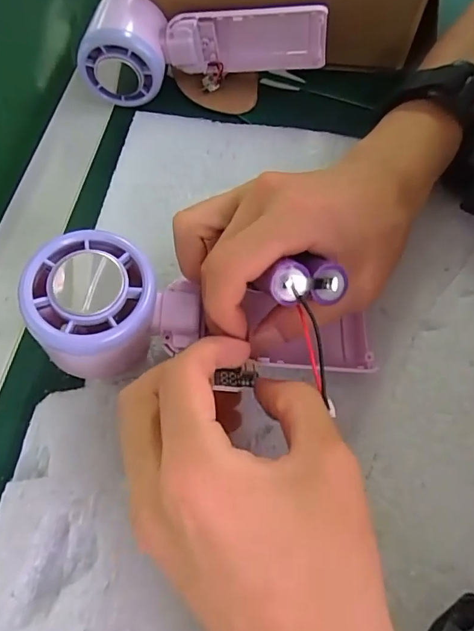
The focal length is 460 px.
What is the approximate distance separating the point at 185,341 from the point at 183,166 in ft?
0.42

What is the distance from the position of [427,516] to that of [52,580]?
0.16 m

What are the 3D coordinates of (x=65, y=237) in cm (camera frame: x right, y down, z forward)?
(-7.7, -3.6, 20.2)

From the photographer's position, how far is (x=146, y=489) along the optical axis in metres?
0.16

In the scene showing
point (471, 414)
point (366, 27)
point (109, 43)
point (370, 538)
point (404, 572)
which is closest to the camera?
point (370, 538)

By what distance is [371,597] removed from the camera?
148mm

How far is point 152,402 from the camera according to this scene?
18.6 centimetres

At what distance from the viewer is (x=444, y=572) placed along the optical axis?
209 mm

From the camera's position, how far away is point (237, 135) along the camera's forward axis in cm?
29.1

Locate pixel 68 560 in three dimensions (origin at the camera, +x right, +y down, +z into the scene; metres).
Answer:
(-0.072, 0.102, 0.211)

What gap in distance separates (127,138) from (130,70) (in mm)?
46

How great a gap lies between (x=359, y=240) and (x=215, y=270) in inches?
2.59

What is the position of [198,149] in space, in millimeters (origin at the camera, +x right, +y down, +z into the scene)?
(-26, -111, 291)

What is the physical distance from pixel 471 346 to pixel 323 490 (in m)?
0.14

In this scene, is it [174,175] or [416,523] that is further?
[174,175]

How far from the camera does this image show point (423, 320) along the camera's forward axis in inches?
9.87

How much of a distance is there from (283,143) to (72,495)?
23.1 centimetres

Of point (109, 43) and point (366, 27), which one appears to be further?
point (366, 27)

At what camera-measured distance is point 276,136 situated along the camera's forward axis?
292mm

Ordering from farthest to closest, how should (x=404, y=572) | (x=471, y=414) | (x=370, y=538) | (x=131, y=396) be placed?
(x=471, y=414) → (x=404, y=572) → (x=131, y=396) → (x=370, y=538)

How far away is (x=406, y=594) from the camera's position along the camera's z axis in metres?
0.20

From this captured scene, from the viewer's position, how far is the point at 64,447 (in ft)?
0.73

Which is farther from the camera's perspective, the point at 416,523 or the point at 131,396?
the point at 416,523
